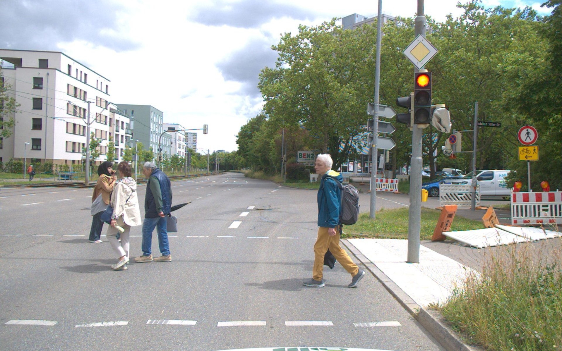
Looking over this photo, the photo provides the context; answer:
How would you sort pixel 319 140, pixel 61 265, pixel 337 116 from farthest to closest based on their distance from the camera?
pixel 319 140 → pixel 337 116 → pixel 61 265

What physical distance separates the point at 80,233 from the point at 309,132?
129 ft

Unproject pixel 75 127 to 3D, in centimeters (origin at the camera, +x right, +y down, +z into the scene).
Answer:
(-3486, -708, 7845)

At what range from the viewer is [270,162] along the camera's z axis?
70.8 meters

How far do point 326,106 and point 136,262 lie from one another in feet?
134

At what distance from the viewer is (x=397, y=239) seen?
1076cm

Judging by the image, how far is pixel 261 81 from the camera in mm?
44146

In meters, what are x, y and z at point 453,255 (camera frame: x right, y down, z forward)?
(3.13, 1.46, 8.78)

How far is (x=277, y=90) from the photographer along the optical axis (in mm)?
41046

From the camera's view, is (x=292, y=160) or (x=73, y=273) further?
(x=292, y=160)

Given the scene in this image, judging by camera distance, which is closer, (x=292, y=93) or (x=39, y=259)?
(x=39, y=259)

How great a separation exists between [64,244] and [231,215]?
265 inches

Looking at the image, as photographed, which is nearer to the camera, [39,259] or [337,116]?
[39,259]

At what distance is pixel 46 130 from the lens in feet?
230

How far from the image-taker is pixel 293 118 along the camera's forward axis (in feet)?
165

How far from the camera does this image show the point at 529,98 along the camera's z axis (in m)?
16.0

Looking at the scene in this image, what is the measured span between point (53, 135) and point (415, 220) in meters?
68.1

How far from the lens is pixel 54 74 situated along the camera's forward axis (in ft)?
230

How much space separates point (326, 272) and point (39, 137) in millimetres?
73841

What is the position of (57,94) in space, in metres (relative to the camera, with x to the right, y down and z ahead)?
(-34.03, -11.09, 70.61)

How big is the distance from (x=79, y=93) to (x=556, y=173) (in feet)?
252

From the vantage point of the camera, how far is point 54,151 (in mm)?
70193

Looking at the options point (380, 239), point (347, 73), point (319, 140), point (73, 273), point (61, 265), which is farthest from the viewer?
point (319, 140)
